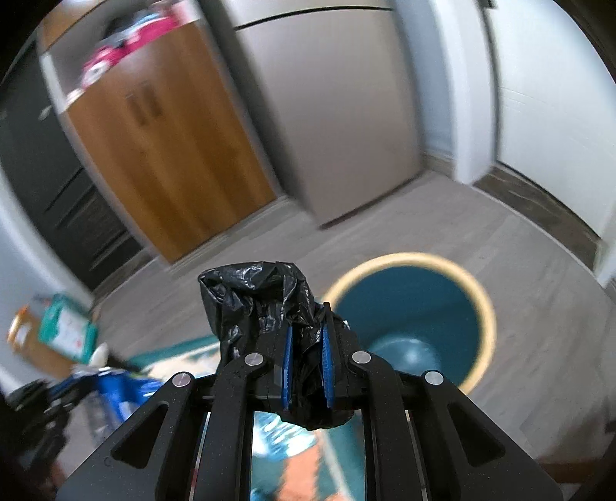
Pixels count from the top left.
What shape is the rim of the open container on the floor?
Its rim is round.
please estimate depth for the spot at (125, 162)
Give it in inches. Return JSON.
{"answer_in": 24.3}
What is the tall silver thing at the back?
A refrigerator
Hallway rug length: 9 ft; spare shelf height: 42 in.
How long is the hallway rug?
9 ft
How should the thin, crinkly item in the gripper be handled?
Grip it firmly but gently so it doesn't slip or tear.
